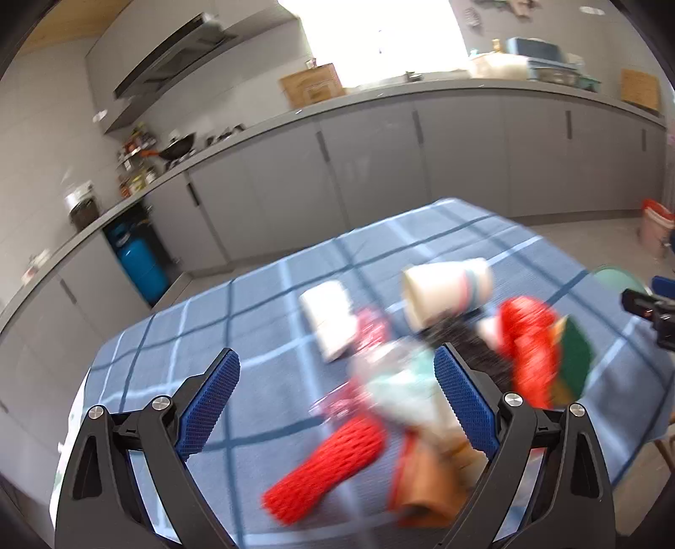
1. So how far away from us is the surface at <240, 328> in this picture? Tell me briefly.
From where the picture was taken, the surface at <240, 328> is about 34.9 centimeters away.
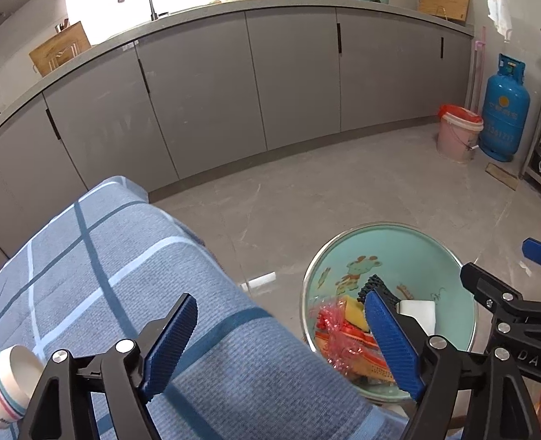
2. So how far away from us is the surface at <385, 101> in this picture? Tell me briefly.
From where the picture was taken, the surface at <385, 101> is about 116.8 centimeters away.
